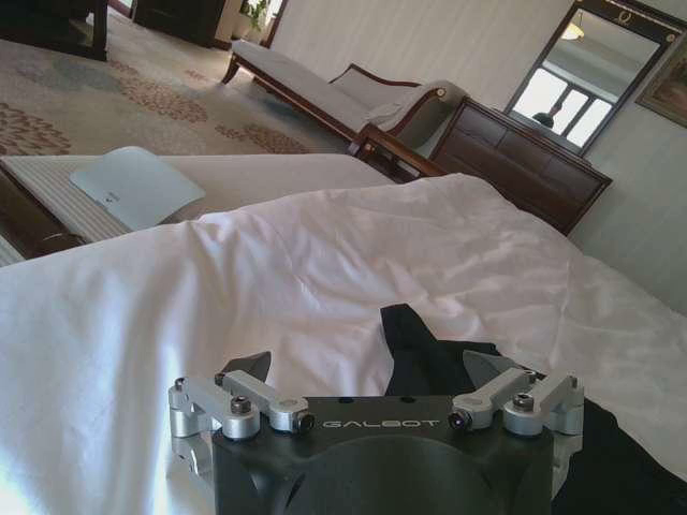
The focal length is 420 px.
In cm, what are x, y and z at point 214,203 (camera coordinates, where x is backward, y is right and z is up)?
(-91.7, -28.5, 13.0)

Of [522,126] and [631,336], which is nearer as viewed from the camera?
[631,336]

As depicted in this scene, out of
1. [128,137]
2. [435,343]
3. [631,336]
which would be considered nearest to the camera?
[435,343]

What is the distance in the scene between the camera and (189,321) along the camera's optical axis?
34.5 centimetres

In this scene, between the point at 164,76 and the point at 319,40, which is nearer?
the point at 164,76

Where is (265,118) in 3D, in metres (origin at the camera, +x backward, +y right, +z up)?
(-3.278, -0.621, 1.122)

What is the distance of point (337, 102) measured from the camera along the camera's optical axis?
3.314 meters

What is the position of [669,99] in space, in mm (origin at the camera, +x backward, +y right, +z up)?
(-2882, 2216, 1125)

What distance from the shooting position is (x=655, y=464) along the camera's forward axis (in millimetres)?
529

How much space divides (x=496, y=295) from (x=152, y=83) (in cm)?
276.9

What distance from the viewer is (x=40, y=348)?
0.874 ft

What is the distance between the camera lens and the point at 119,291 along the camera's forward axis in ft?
1.057

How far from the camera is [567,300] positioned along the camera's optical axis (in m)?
0.909

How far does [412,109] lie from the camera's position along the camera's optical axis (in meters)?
2.960

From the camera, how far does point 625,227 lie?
10.356 ft

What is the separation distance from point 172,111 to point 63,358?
2.573 metres

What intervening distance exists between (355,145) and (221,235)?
1.549m

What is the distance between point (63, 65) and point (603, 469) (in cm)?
288.4

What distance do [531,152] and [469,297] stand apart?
2629mm

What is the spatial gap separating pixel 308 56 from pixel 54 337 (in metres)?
4.199

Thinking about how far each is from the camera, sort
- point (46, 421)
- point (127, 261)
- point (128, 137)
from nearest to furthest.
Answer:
point (46, 421) → point (127, 261) → point (128, 137)

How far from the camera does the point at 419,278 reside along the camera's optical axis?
2.197ft
